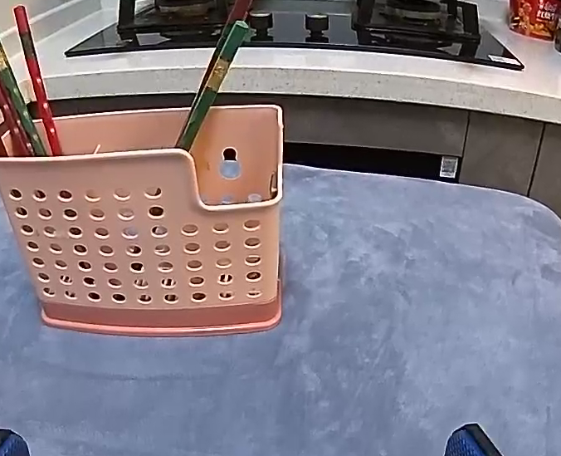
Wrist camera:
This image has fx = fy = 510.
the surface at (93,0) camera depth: 115.6 centimeters
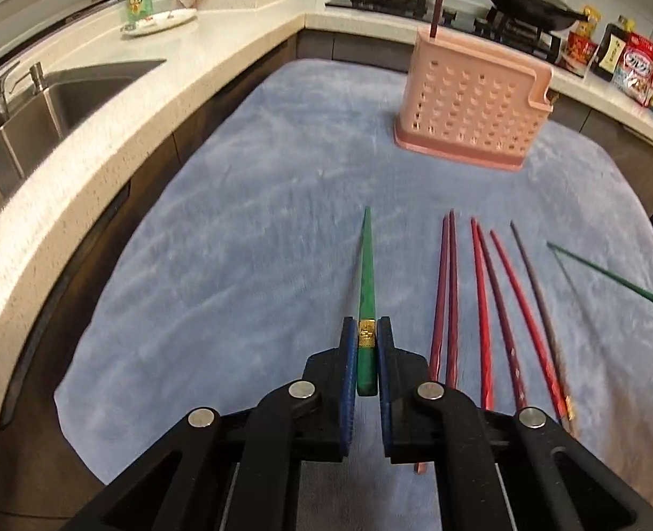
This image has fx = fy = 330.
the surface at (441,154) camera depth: 37.3 centimeters
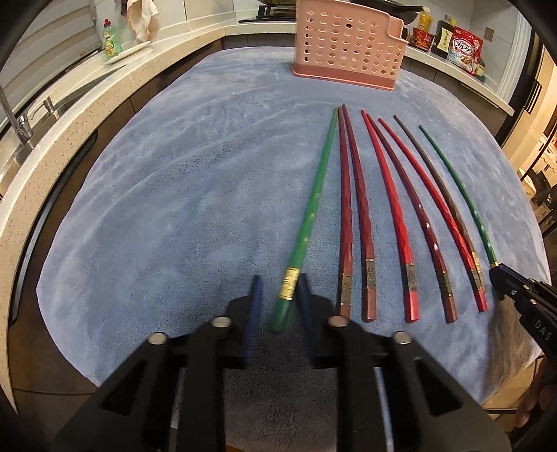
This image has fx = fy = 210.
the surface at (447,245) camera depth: 13.8 centimeters
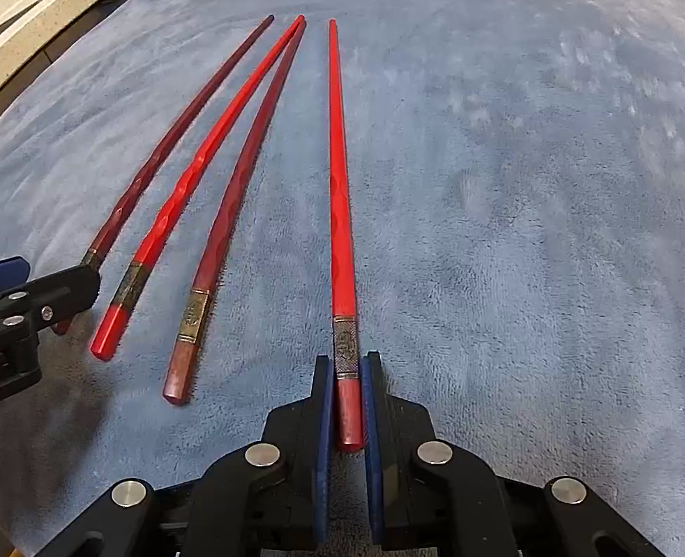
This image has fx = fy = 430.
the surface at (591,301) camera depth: 12.0 centimeters
